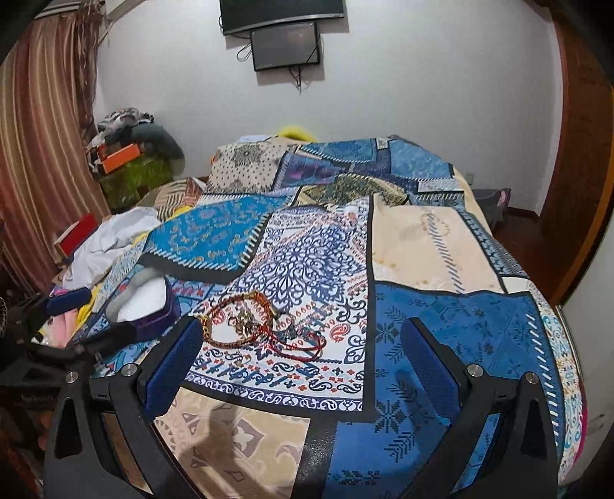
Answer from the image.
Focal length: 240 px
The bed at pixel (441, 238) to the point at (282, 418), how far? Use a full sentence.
distance from the bed at pixel (441, 238) to the point at (282, 418) is roughly 30.1 centimeters
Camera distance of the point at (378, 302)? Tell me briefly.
The depth at the point at (378, 302) is 19.1 centimeters.
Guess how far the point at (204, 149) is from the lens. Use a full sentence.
In camera coordinates, the point at (204, 149) has a depth of 152.3 centimeters.
